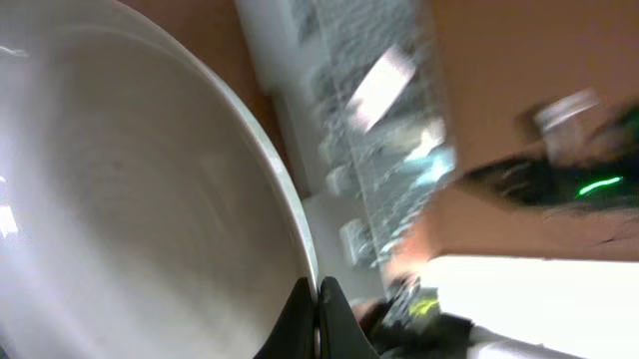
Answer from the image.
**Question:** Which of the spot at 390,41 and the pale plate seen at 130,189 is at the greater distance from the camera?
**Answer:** The spot at 390,41

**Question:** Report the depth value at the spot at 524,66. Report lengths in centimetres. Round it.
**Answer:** 72 cm

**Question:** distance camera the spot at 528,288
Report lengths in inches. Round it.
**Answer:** 29 in

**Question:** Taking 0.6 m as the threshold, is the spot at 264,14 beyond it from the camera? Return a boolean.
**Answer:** False

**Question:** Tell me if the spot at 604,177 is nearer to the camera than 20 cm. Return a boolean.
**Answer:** False

